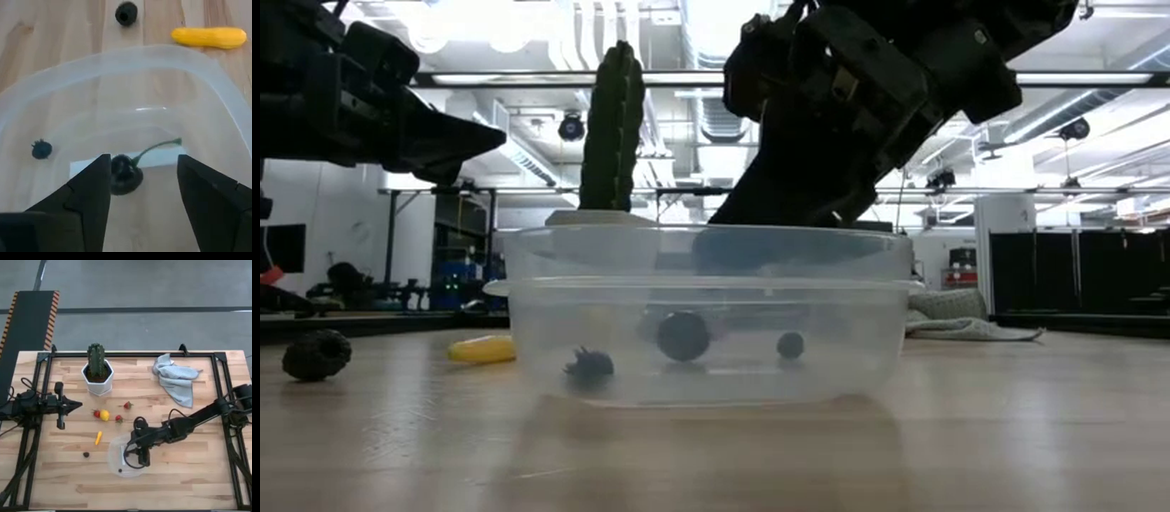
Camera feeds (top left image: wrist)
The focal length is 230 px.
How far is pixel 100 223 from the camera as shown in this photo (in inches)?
3.09

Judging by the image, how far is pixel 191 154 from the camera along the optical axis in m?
0.16

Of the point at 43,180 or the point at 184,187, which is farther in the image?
the point at 43,180

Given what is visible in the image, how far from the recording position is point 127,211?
0.15 m

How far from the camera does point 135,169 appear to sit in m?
0.15

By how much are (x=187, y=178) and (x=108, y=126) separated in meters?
0.10

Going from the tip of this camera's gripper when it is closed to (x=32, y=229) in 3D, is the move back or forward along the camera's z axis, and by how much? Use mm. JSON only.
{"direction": "back", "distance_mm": 74}

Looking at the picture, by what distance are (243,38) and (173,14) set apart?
0.270 ft

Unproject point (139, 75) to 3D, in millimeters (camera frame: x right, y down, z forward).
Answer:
(12, -45, 206)

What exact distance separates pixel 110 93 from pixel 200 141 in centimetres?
8.7

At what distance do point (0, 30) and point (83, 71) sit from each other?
15.8 centimetres

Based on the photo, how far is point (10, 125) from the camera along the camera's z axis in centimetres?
21.0

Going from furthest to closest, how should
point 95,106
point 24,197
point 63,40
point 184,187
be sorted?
point 63,40
point 95,106
point 24,197
point 184,187

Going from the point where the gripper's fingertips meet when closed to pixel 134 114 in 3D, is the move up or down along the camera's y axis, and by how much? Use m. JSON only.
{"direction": "up", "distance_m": 0.028}

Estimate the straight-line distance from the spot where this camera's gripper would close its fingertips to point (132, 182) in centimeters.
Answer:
4.8

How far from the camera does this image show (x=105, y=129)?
0.19 m

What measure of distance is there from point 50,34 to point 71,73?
77 mm

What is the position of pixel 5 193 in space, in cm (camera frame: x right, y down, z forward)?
(-9.5, 5.3, 17.9)

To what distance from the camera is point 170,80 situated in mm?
197

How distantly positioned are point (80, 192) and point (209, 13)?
23.2 centimetres

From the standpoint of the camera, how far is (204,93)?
0.605ft

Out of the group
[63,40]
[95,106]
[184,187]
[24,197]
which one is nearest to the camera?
[184,187]

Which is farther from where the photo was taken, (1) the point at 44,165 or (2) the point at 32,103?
(2) the point at 32,103

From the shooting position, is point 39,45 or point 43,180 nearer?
point 43,180

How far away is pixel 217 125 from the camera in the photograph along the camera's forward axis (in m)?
0.17

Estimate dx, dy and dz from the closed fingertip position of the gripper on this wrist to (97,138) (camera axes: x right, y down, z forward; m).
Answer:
(-0.034, -0.008, 0.075)

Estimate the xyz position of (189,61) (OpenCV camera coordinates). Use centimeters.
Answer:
(5.7, -5.7, 20.3)
